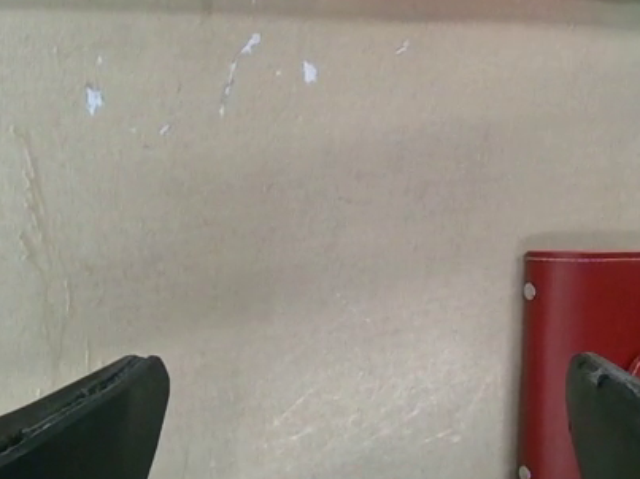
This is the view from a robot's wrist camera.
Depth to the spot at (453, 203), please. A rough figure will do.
I'd say 26cm.
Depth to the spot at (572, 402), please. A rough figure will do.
I'd say 14cm.
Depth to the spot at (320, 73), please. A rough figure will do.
I'd say 24cm.
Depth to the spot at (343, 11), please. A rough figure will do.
I'd say 24cm.
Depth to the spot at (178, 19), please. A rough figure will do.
I'd say 23cm.
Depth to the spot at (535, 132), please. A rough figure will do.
I'd say 27cm.
